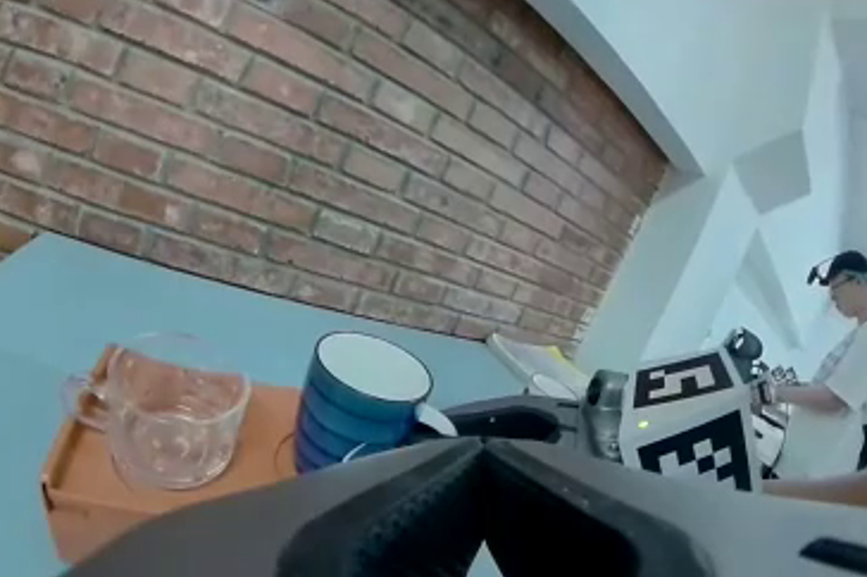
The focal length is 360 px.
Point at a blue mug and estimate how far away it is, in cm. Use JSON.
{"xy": [367, 387], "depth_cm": 19.5}
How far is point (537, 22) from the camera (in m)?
0.621
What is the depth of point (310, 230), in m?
0.558
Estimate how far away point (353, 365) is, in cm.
20.8
